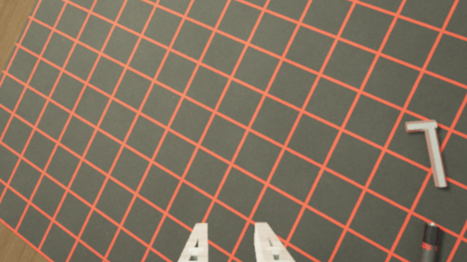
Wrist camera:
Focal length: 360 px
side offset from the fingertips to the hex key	18.1 cm to the right
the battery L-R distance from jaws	17.1 cm to the right
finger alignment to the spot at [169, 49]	4.8 cm to the left and 0.2 cm up
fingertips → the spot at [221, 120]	22.4 cm
